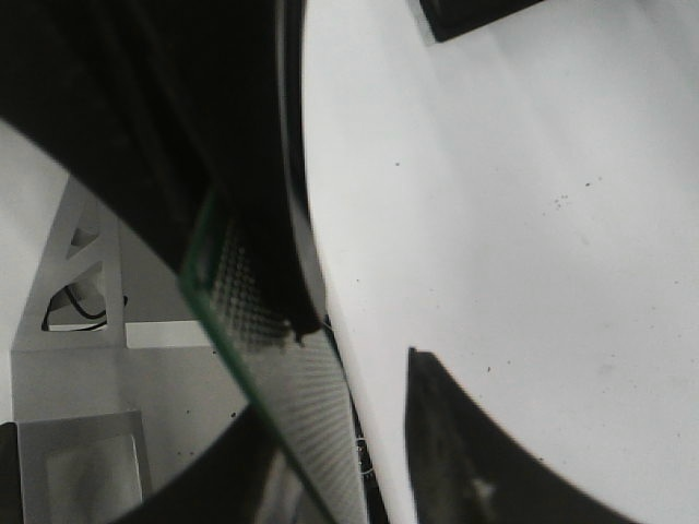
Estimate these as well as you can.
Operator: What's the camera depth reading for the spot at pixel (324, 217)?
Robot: 29.3 cm.
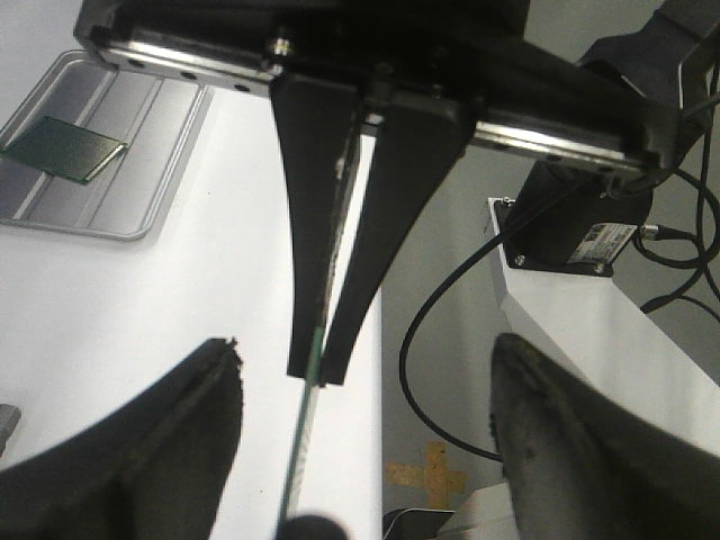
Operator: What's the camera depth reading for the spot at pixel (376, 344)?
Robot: 40.1 cm.
